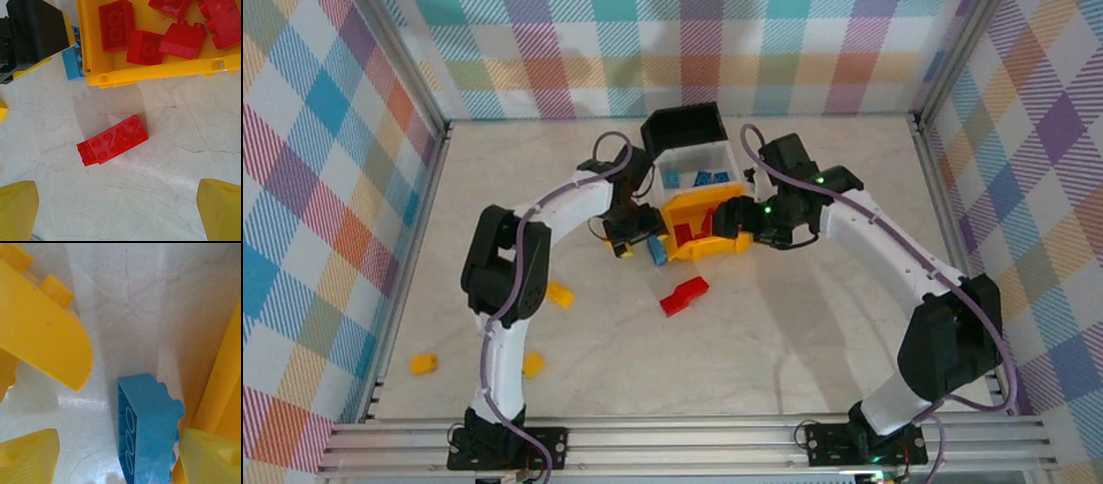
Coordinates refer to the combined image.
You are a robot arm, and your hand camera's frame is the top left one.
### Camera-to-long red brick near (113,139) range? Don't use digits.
twenty-four centimetres

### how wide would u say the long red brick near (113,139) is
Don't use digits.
three centimetres

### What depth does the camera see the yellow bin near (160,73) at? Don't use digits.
sixteen centimetres

